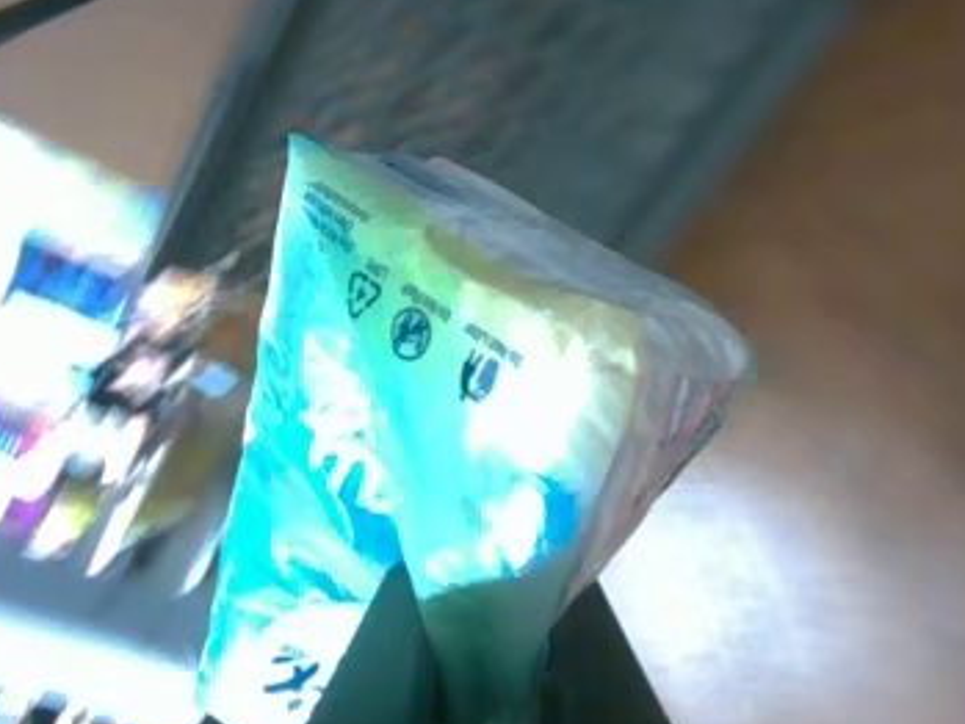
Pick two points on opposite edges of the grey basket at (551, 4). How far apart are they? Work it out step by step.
Physical size ~ 32.1 cm
Edges: (250, 29), (839, 16)
Size in the image = sqrt((839 - 250)**2 + (29 - 16)**2) = 589 px
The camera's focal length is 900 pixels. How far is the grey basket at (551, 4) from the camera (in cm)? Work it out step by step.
Distance = focal length * physical size / size in the image = 900 * 32.1 / 589 = 49.0 cm
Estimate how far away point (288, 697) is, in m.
0.115
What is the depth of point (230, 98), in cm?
44.1
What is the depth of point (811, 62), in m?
0.510
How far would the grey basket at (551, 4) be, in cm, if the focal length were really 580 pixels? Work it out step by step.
Distance = focal length * physical size / size in the image = 580 * 32.1 / 589 = 31.6 cm
